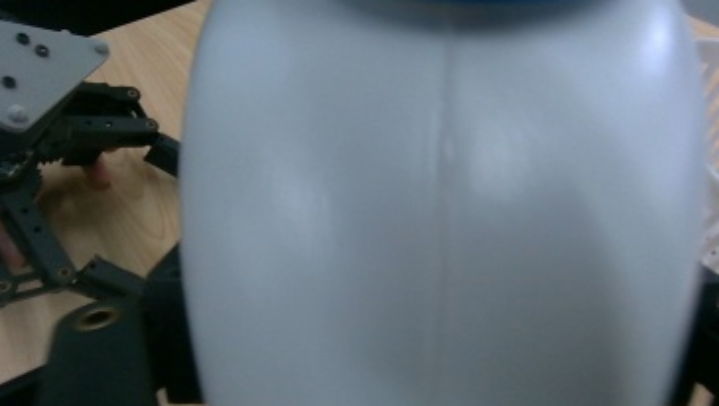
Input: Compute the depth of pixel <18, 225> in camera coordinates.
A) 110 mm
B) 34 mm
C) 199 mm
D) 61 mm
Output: C
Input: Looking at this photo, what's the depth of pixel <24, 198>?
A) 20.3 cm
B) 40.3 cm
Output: A
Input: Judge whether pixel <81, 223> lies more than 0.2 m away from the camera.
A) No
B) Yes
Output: B
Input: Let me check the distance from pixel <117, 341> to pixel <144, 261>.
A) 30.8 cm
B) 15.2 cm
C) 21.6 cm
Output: C
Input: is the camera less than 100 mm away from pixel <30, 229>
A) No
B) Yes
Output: A
